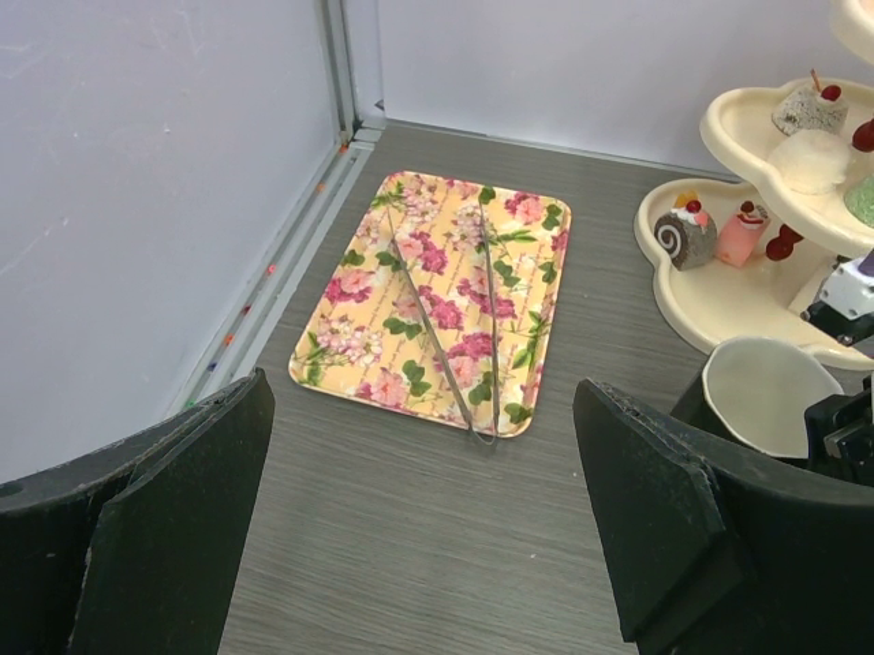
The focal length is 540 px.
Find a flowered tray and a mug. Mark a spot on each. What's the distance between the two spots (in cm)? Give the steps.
Flowered tray: at (362, 351), depth ≈ 48.2 cm
Mug: at (751, 395), depth ≈ 35.2 cm
Difference across the image ≈ 27.7 cm
Depth difference = 48.2 − 35.2 = 13.0 cm
Total distance = √(difference across the image² + depth difference²) = √(27.7² + 13.0²) = 30.6 cm
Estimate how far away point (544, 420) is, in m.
0.448
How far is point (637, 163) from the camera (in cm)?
65.6
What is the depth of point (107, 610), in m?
0.073
